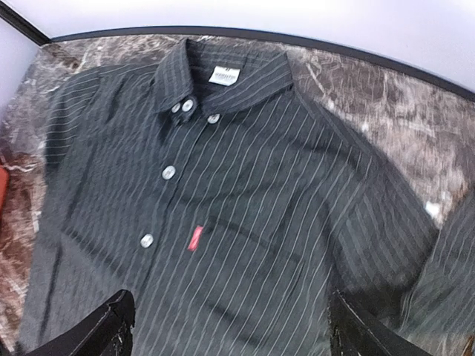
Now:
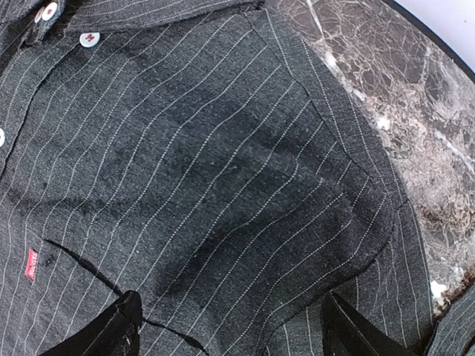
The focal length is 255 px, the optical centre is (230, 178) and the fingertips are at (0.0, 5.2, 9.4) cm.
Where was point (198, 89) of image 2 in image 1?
[275, 133]
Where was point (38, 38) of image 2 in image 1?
[186, 119]
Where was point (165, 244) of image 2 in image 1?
[274, 204]
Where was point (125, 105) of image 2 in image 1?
[245, 145]
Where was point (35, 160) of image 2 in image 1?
[198, 179]
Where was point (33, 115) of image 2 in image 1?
[193, 158]
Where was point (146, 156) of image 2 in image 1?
[260, 165]
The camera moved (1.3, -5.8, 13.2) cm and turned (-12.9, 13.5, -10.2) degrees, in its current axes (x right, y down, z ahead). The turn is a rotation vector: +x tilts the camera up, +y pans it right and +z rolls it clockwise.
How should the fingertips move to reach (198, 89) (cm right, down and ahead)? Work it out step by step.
Same point in image 1: (275, 133)
Lens distortion: too large to triangulate
Depth ≈ 11.6 cm
Right of the camera ≈ -1.5 cm
Down from the camera ≈ -4.3 cm
Offset = (right, down, depth) - fingertips = (-1.5, -4.3, 11.6) - (0.0, 5.2, 9.4) = (-1.5, -9.5, 2.2) cm
Between the fingers? no
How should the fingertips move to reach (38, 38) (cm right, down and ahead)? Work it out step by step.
Same point in image 1: (186, 119)
Lens distortion: too large to triangulate
Depth ≈ 9.6 cm
Right of the camera ≈ -10.5 cm
Down from the camera ≈ -7.7 cm
Offset = (right, down, depth) - fingertips = (-10.5, -7.7, 9.6) - (0.0, 5.2, 9.4) = (-10.5, -12.9, 0.2) cm
Between the fingers? no
